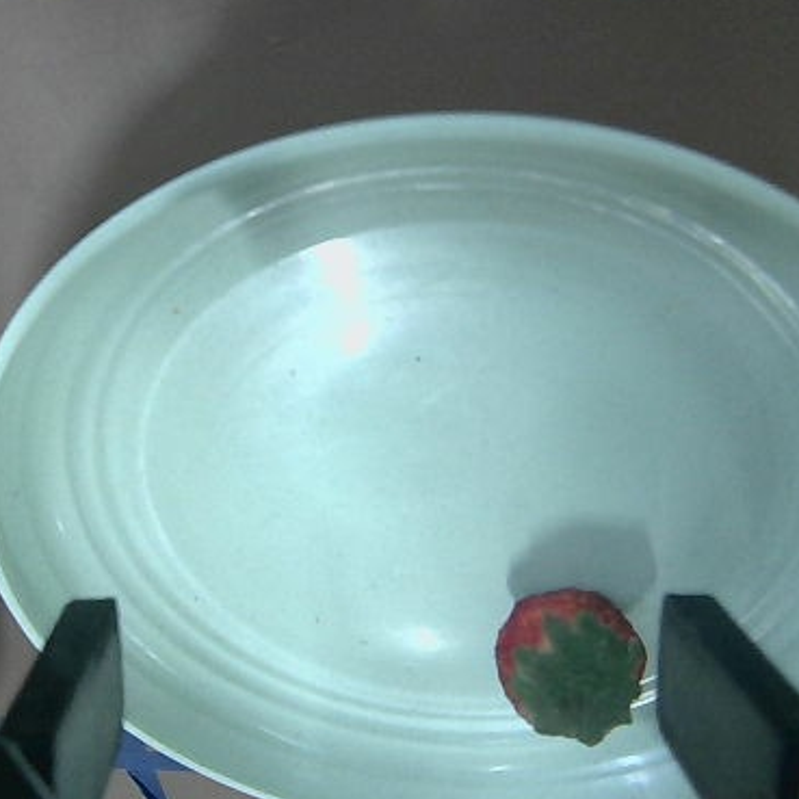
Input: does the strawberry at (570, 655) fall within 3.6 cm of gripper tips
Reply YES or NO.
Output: NO.
